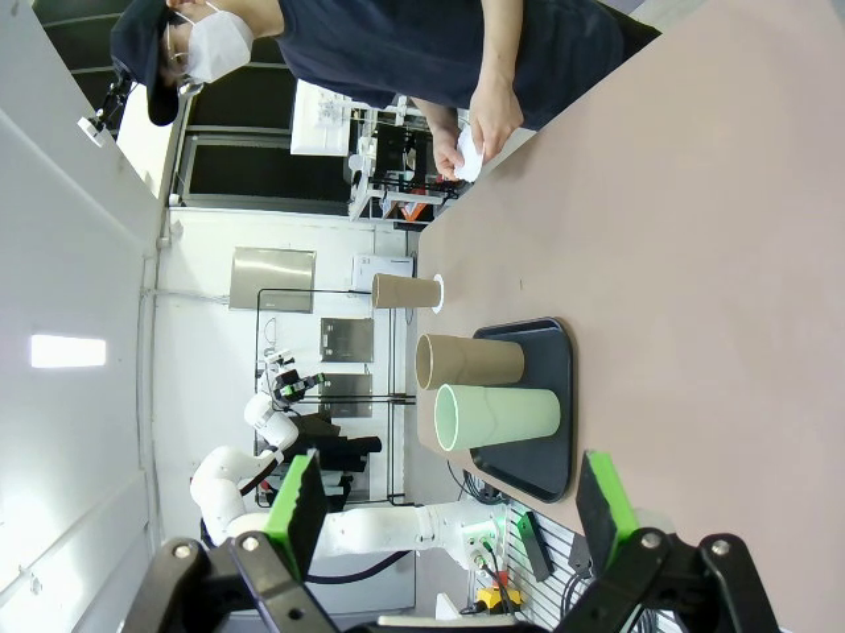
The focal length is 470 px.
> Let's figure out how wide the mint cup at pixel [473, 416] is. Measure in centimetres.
7 centimeters
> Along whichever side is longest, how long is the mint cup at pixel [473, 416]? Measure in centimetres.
17 centimeters
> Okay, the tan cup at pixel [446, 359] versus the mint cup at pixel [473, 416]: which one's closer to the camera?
The mint cup
